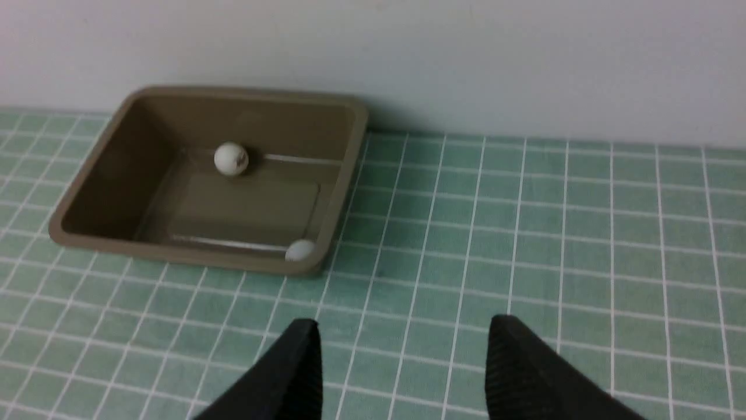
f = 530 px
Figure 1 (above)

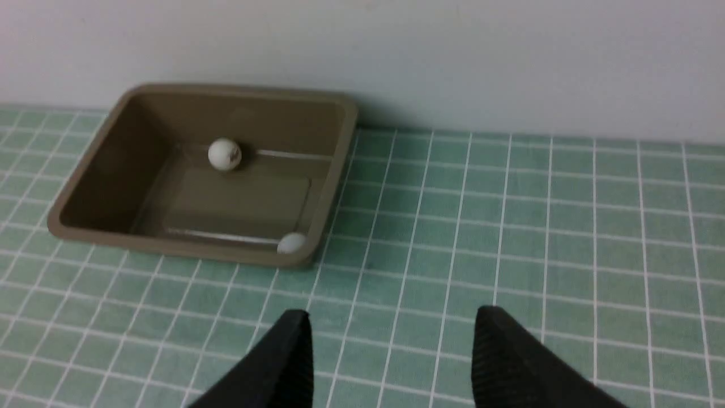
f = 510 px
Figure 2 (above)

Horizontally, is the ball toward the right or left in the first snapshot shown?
left

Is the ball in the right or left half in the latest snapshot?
left

